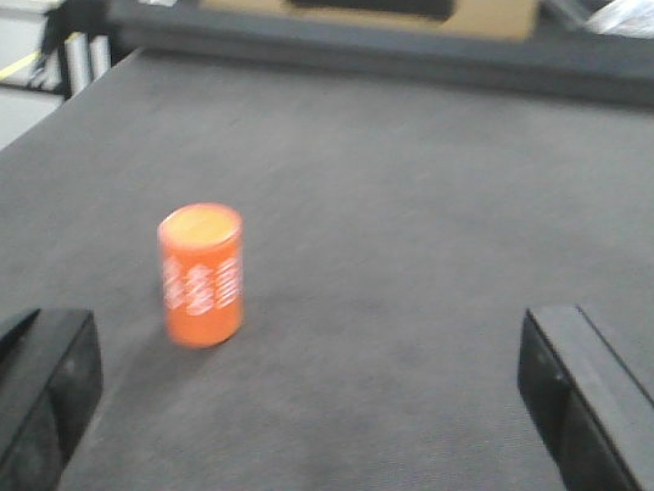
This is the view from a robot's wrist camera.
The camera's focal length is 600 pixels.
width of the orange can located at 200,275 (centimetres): 4.9
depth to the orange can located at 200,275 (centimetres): 35.7
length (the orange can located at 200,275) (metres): 0.090
